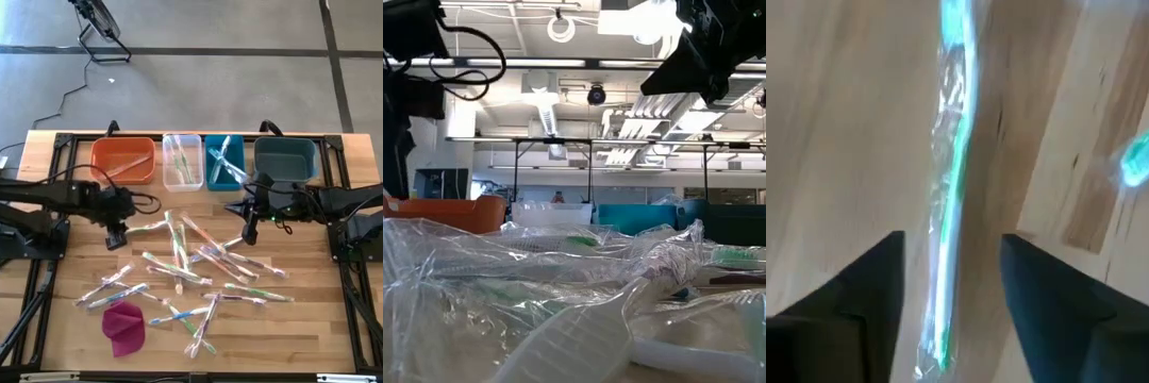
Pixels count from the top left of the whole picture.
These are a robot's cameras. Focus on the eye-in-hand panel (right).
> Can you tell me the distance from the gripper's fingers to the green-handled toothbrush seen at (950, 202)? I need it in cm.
It measures 5.5 centimeters.
